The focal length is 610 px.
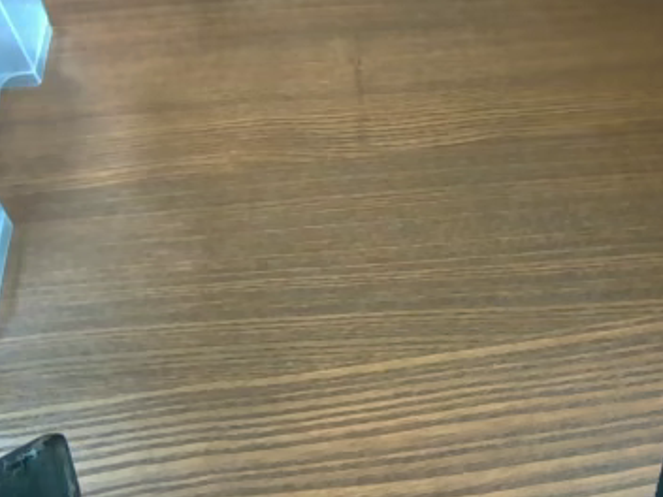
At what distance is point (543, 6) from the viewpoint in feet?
1.30

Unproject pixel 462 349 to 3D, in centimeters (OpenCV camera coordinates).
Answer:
(5.8, 4.5, 26.7)

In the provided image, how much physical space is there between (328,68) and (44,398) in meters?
0.23

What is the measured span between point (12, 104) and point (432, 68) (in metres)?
0.25

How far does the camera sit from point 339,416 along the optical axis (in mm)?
254

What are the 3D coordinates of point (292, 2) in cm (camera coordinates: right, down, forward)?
(-2.5, -16.4, 40.9)

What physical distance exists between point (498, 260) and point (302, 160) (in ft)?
0.38

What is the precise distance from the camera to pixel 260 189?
322 millimetres

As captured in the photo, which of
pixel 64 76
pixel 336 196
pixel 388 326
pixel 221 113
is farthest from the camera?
pixel 64 76

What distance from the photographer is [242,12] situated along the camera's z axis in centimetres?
40.4

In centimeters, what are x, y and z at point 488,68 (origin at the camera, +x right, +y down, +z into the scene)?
(9.6, -11.0, 36.4)

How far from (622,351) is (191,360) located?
190mm

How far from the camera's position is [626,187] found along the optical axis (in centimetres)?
31.0

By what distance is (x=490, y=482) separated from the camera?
0.23 m

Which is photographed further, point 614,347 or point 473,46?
point 473,46

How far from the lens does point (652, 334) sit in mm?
264

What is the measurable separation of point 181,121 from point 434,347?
7.59 inches

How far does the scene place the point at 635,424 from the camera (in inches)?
9.59

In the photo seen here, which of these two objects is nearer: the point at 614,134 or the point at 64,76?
the point at 614,134

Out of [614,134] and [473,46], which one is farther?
[473,46]

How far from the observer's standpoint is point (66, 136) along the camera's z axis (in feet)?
1.15

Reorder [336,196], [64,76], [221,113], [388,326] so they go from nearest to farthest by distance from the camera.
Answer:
1. [388,326]
2. [336,196]
3. [221,113]
4. [64,76]

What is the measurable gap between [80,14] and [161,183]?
164 millimetres
